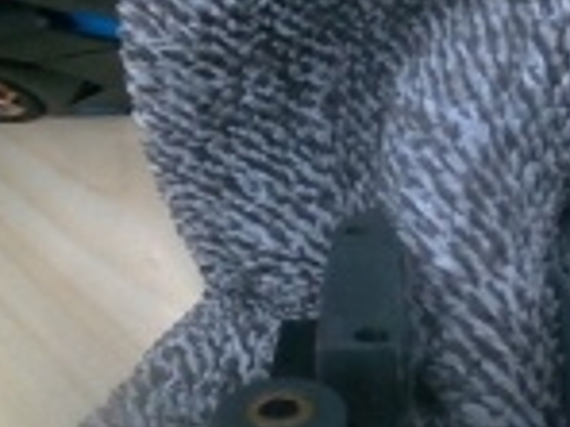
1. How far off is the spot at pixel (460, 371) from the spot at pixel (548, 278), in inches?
0.5 inches
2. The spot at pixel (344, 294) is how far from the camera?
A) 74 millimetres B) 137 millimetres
A
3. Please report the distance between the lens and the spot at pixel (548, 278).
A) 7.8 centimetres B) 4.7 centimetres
A
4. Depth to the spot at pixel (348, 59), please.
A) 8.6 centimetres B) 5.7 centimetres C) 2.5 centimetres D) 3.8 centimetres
A
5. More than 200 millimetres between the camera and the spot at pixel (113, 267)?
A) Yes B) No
B
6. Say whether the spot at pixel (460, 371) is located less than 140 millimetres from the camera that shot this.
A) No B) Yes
B
